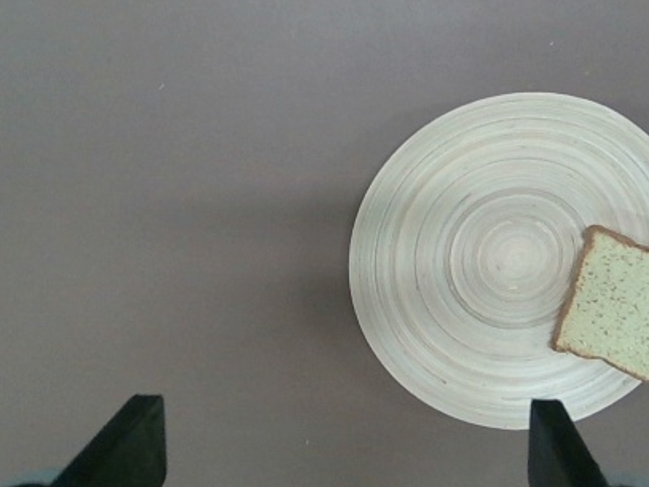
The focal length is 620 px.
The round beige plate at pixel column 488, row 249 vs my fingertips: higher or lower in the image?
Higher.

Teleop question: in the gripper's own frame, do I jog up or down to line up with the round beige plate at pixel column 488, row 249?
Down.

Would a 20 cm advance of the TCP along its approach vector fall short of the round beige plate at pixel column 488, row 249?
Yep.

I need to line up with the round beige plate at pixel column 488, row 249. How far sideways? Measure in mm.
Right: 97 mm.

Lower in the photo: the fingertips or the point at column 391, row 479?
The point at column 391, row 479.

